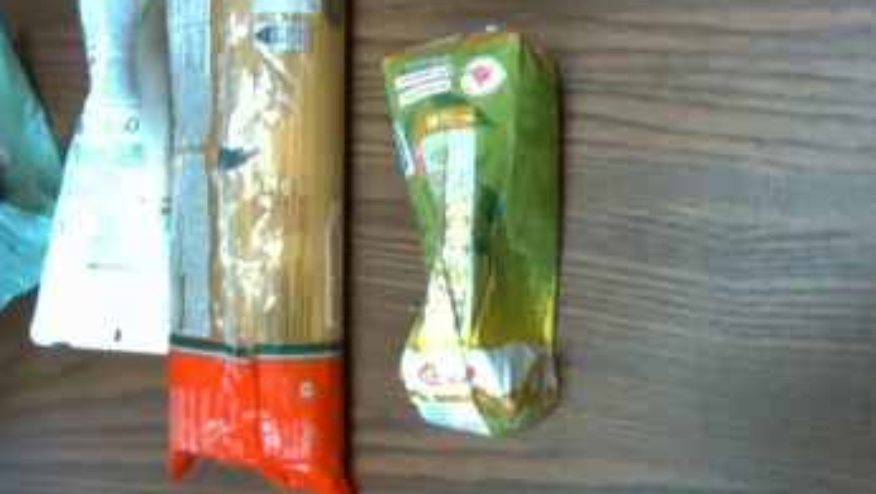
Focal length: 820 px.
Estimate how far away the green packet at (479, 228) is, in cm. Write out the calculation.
Actual span ≈ 13.8 cm
Endpoints: (469, 37), (490, 435)
Span in the image = √((490 − 469)² + (435 − 37)²) = 399 px
Depth = focal length × actual span ÷ span in the image = 820 × 13.8 ÷ 399 = 28.4 cm
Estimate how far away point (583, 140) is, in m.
0.307
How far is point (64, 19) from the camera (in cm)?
40.9
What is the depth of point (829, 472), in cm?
27.9
